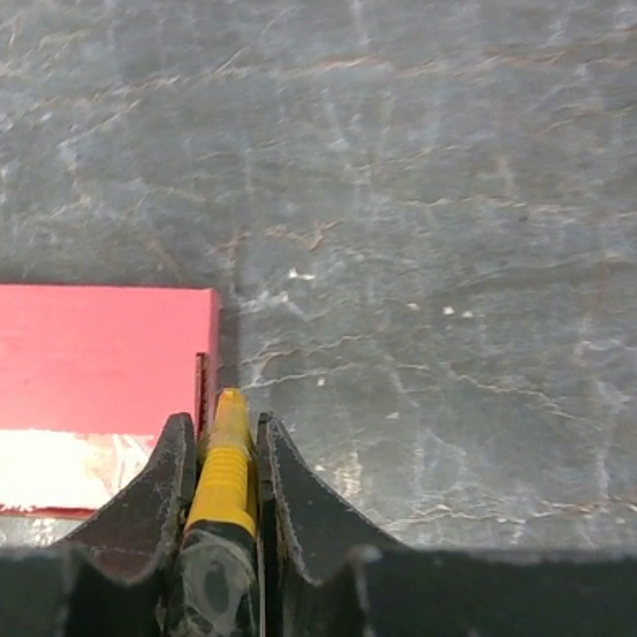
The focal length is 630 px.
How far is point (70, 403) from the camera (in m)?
0.220
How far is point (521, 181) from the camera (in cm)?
24.0
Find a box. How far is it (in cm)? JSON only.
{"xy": [5, 396], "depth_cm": 22.1}
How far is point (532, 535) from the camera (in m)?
0.239
